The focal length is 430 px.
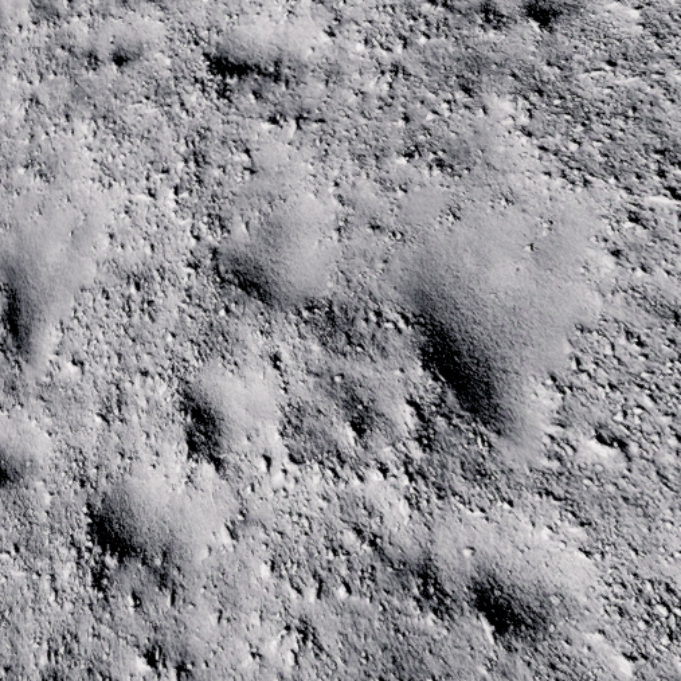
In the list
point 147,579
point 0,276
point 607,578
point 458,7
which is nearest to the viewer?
point 607,578

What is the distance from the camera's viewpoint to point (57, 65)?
4.98 metres

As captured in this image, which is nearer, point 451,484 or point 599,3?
point 451,484

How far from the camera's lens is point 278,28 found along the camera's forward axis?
403cm

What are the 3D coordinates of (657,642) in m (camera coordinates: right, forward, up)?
(1.61, 2.08, -1.53)

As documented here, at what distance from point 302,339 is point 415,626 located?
1.94m

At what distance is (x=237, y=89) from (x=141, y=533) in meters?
3.86

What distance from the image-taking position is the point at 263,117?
3.85m

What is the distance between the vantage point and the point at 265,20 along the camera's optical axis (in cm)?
410

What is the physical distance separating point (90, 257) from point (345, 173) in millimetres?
2517

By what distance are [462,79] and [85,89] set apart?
3990 millimetres

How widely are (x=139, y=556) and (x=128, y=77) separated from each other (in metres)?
4.53

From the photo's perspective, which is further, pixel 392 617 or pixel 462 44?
pixel 462 44

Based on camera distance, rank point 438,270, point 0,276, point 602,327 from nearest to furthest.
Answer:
point 602,327 < point 438,270 < point 0,276

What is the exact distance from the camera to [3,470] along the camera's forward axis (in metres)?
3.94

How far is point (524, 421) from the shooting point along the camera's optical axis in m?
2.53

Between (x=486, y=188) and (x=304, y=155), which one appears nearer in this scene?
(x=486, y=188)

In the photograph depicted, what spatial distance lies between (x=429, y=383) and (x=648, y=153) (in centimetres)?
210

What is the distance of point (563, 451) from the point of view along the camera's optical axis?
2.42 meters

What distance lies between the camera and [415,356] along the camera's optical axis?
285cm

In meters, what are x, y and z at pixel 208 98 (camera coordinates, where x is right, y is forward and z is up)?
(-1.22, 4.13, 2.28)

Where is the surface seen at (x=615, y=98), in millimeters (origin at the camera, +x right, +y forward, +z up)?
(1930, 2847, 1692)

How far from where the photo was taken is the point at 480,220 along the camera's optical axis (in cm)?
294
